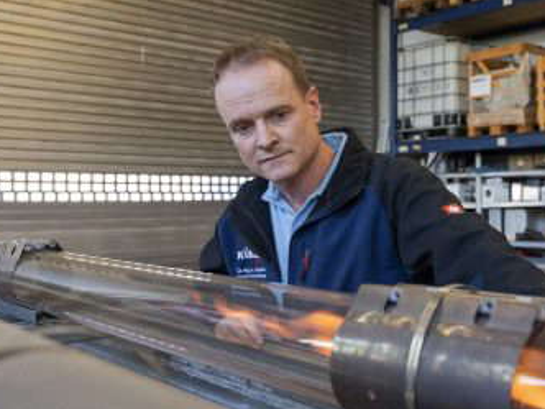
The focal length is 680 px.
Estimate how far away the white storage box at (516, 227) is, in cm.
619.5
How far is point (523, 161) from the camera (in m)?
6.102
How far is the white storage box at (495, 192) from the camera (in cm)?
617.6
